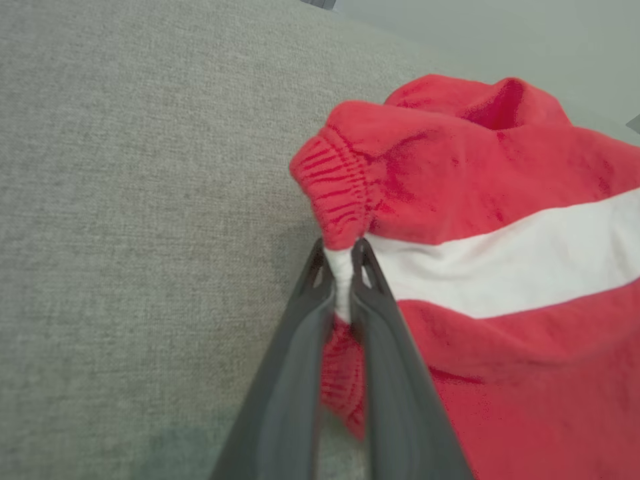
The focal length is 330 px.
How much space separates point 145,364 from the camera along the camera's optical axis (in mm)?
102

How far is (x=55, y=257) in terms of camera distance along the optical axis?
106 mm

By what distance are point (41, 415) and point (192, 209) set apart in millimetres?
77

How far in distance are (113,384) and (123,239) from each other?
4.7 centimetres

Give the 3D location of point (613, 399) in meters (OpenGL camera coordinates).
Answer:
(0.118, -0.065, -0.123)

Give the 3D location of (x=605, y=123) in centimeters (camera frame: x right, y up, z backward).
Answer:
(38.5, 15.8, -40.5)

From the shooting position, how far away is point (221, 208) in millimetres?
134

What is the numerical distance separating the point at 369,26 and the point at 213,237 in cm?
25.6

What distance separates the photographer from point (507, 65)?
669 mm

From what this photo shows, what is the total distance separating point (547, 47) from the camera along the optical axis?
0.639 metres

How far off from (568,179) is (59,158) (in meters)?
0.212

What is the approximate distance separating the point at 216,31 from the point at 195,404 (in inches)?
7.72

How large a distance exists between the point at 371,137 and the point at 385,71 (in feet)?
0.565

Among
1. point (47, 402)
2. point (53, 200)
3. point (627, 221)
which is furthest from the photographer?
point (627, 221)

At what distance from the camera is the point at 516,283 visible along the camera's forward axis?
4.67 inches

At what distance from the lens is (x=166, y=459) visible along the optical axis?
0.308 ft

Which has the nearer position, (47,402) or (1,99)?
(47,402)

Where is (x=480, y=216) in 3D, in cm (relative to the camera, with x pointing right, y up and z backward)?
(6.5, 1.0, -12.9)

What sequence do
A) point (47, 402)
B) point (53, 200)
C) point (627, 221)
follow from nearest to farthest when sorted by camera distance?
point (47, 402) → point (53, 200) → point (627, 221)

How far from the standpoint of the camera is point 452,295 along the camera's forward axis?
0.114 m

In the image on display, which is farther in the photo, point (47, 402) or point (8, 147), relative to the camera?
point (8, 147)

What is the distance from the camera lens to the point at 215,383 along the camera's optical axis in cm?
10.6

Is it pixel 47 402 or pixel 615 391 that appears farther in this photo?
pixel 615 391
